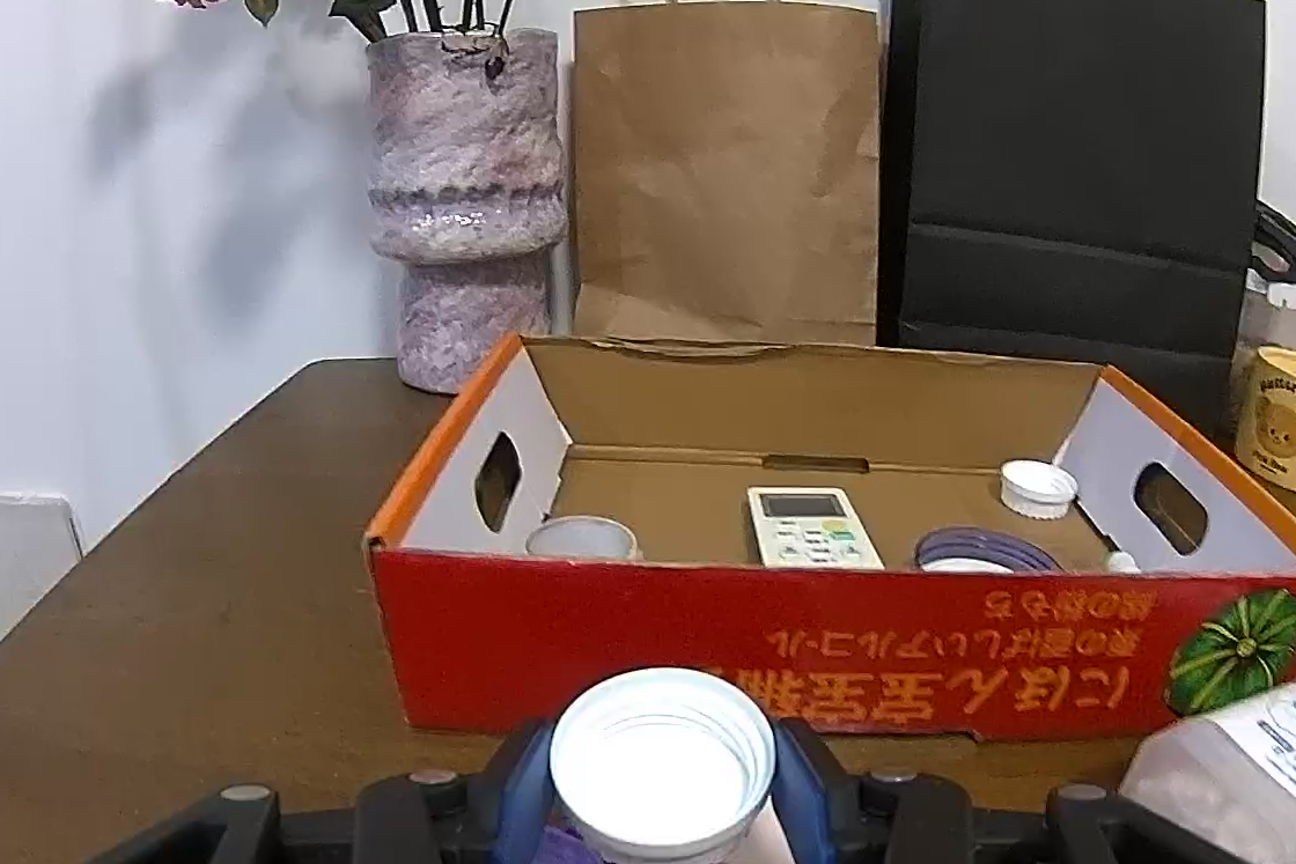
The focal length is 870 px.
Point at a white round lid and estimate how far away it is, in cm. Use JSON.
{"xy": [663, 770], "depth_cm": 13.8}
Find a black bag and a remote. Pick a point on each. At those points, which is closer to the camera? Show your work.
Black bag: at (1077, 161), depth ≈ 46.7 cm
Remote: at (811, 529), depth ≈ 36.2 cm
Compare the depths: 36.2 < 46.7
Closer to the camera: remote
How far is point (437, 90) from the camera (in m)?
0.456
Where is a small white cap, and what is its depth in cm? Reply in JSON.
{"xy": [1039, 485], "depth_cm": 41.8}
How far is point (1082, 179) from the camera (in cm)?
47.1
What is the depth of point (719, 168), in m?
0.530
